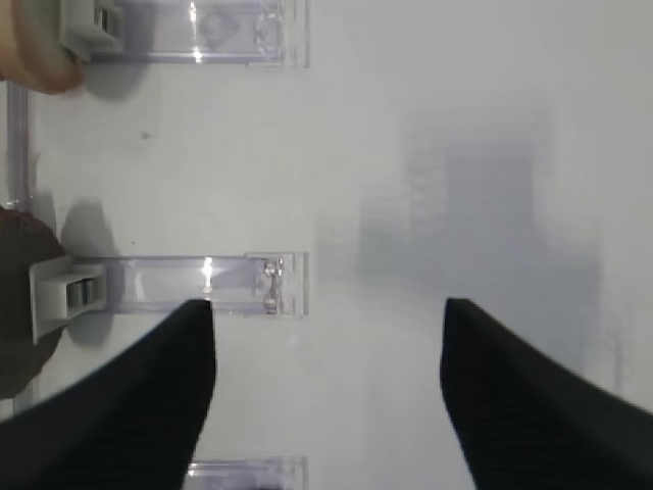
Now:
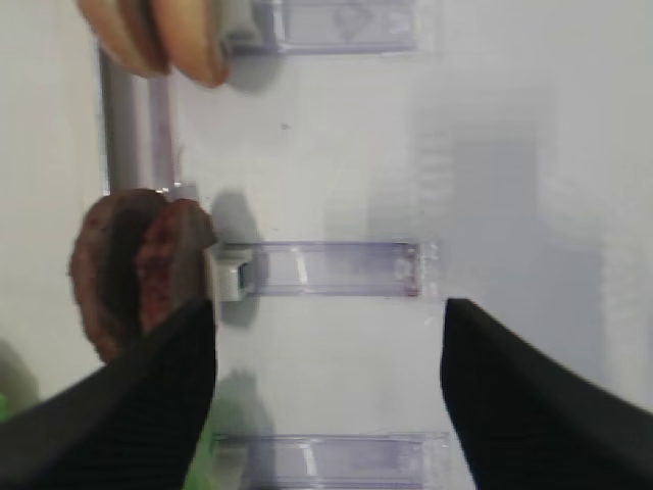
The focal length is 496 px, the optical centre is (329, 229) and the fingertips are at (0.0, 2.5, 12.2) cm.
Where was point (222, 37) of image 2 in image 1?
[64, 41]
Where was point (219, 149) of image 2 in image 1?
[76, 158]
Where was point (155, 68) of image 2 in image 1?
out of view
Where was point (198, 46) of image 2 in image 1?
[9, 48]
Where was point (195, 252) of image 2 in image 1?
[22, 267]
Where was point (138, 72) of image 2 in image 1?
out of view
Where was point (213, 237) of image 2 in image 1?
[61, 250]
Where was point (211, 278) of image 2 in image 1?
[30, 294]
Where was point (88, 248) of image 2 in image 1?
out of view
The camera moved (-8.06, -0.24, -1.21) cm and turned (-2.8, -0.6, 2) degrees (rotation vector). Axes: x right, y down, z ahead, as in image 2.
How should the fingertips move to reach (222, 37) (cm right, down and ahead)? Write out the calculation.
Match in image 1: (64, 41)
Lens distortion: small
Corrected for the turn = (64, 41) rotated by (2.8, 0.6, -2) degrees = (59, 23)
Shift in x = 59 − 222 = -163 px
Pixels from centre = 59 − 329 = -270 px
Depth = (focal length × move right − pixels from centre × move ahead) / shift = (496 × (-8.06) − (-270) × (-1.21)) / (-163) = (-3997.76 − 326.7) / (-163) = -4324.46 / (-163) = 26.5 cm
Right of the camera = (x − centre x) × depth / focal length = (222 − 329) × 26.5 / 496 = -5.7 cm
Down from the camera = (y − centre y) × depth / focal length = (37 − 229) × 26.5 / 496 = -10.3 cm
From the fingertips = (right, down, depth) − fingertips = (-5.7, -10.3, 26.5) − (0.0, 2.5, 12.2) = (-5.7, -12.8, 14.3) cm
Between the fingers? no
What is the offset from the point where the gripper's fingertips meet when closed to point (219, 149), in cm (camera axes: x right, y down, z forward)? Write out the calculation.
Match in image 1: (76, 158)
Lens distortion: small
Corrected for the turn = (76, 158) rotated by (2.8, 0.6, -2) degrees = (78, 142)
Shift in x = 78 − 219 = -141 px
Pixels from centre = 78 − 329 = -251 px
Depth = (focal length × move right − pixels from centre × move ahead) / shift = (496 × (-8.06) − (-251) × (-1.21)) / (-141) = (-3997.76 − 303.71) / (-141) = -4301.47 / (-141) = 30.5 cm
Right of the camera = (x − centre x) × depth / focal length = (219 − 329) × 30.5 / 496 = -6.8 cm
Down from the camera = (y − centre y) × depth / focal length = (149 − 229) × 30.5 / 496 = -4.9 cm
From the fingertips = (right, down, depth) − fingertips = (-6.8, -4.9, 30.5) − (0.0, 2.5, 12.2) = (-6.8, -7.4, 18.3) cm
Between the fingers? no
